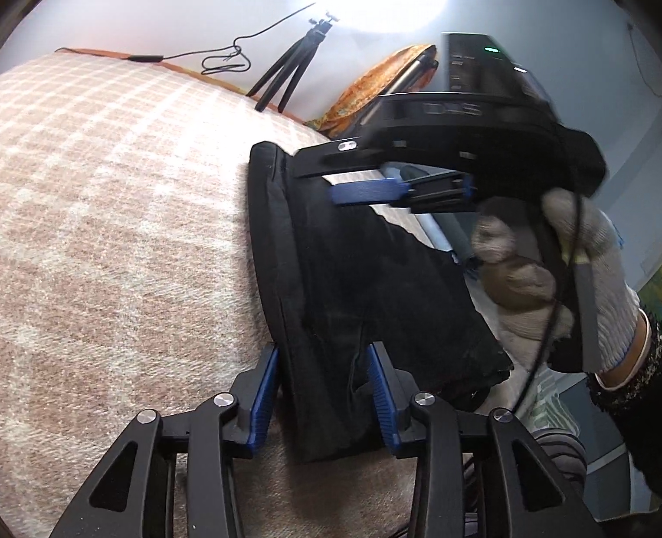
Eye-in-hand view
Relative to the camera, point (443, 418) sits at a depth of 6.5 cm.
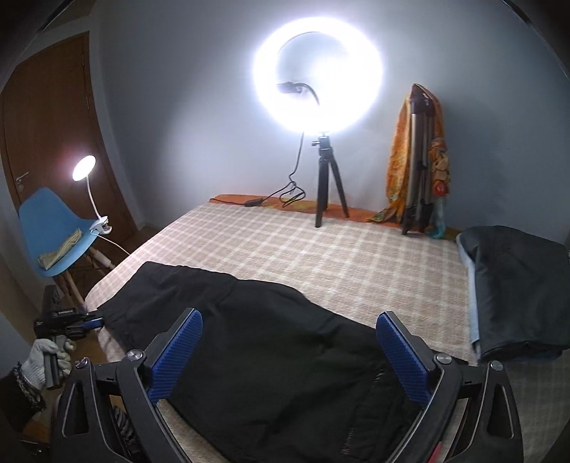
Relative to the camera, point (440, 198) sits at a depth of 38.6 cm.
